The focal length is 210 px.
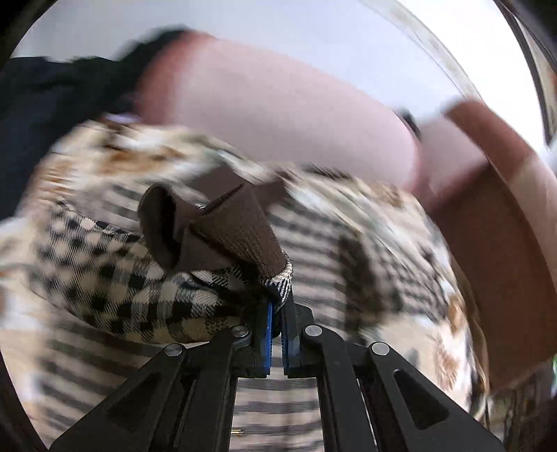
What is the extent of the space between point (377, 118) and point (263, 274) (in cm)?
51.5

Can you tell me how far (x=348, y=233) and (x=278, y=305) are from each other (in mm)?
289

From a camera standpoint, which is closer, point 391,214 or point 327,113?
point 327,113

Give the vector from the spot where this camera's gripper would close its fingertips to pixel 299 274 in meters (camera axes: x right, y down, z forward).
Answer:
(0.031, 0.022, 0.156)

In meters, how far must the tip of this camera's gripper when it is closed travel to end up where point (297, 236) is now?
0.182

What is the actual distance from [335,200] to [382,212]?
14.4cm

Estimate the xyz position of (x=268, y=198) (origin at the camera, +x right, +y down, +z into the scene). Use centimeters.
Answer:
(-1.3, -5.0, 30.4)

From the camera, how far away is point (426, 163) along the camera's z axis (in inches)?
21.60

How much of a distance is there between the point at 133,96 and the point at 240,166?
29.7 centimetres

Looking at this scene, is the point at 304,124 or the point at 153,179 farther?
the point at 304,124

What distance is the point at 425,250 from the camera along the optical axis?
447 millimetres

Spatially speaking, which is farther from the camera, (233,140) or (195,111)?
(233,140)

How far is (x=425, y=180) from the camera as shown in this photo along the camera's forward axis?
57.0 cm

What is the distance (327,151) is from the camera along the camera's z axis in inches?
17.12

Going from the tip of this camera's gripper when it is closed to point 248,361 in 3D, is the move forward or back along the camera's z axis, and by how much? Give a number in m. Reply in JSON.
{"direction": "back", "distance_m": 0.064}

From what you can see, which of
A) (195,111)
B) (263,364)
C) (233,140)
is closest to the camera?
(263,364)

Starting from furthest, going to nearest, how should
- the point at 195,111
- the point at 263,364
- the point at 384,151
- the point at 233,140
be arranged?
the point at 384,151 > the point at 233,140 > the point at 195,111 > the point at 263,364

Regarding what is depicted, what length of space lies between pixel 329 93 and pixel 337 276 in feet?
1.228

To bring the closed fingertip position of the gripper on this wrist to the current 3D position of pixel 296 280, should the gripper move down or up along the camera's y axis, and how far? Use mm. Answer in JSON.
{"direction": "down", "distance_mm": 28}

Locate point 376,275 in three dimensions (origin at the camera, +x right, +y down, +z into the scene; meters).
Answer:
(0.156, 0.067, 0.307)

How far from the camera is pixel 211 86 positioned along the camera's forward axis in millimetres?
317

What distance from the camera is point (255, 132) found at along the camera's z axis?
38.8 cm

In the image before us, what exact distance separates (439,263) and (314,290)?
0.394m

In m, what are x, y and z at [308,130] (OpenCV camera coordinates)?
(0.064, -0.211, 0.403)

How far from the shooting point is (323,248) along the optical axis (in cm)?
32.3

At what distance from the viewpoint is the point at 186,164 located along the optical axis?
1.090 ft

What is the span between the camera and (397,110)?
60.7 centimetres
